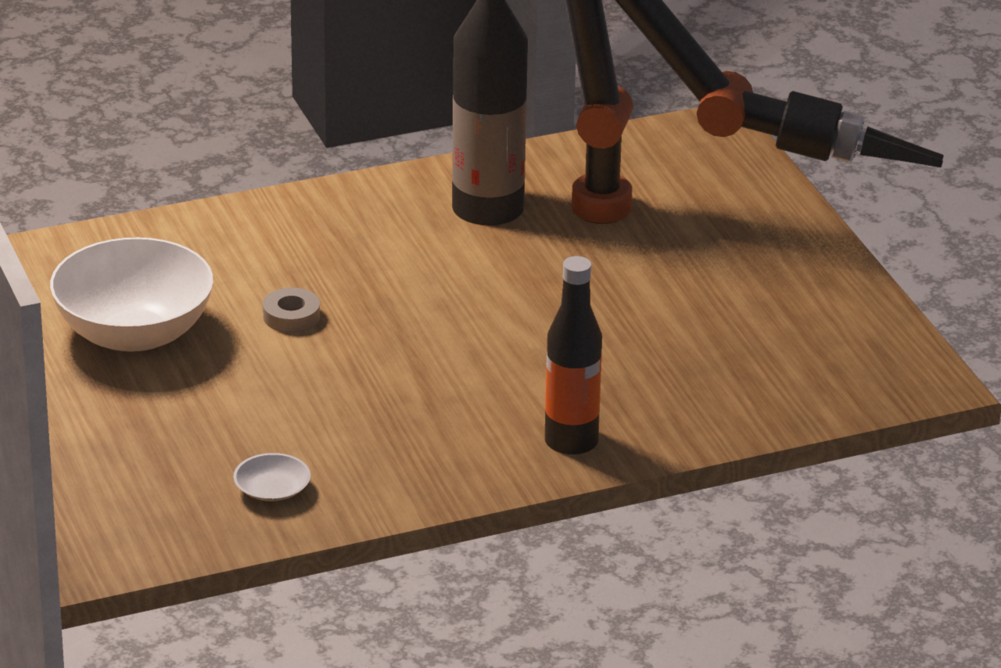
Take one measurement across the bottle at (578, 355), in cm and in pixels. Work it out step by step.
Physical size ~ 5.9 cm
Edge pixels: (546, 354), (601, 356)
Size in pixels = sqrt((601 - 546)**2 + (356 - 354)**2) = 55 px
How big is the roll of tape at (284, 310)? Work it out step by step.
Physical size ~ 6.5 cm
Edge pixels: (263, 310), (319, 310)
Size in pixels = 319 - 263 = 56 px
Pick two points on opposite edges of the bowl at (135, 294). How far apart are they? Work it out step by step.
Physical size ~ 18.0 cm
Edge pixels: (52, 294), (209, 294)
Size in pixels = 209 - 52 = 157 px
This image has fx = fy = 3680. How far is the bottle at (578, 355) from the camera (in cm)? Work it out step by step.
Distance from the camera = focal length * physical size / size in pixels = 3680 * 5.9 / 55 = 394.8 cm
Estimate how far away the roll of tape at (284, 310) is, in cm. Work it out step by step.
Distance from the camera = focal length * physical size / size in pixels = 3680 * 6.5 / 56 = 427.1 cm
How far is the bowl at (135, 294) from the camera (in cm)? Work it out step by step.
Distance from the camera = focal length * physical size / size in pixels = 3680 * 18.0 / 157 = 421.9 cm
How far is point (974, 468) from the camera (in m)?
5.628
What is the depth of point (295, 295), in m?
4.282
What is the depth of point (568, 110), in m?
6.246
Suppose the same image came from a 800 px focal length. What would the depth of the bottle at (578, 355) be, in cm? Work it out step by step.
Distance from the camera = focal length * physical size / size in pixels = 800 * 5.9 / 55 = 85.8 cm
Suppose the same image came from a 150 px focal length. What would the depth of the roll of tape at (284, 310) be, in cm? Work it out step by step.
Distance from the camera = focal length * physical size / size in pixels = 150 * 6.5 / 56 = 17.4 cm
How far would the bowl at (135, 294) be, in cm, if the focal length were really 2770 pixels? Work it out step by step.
Distance from the camera = focal length * physical size / size in pixels = 2770 * 18.0 / 157 = 317.6 cm
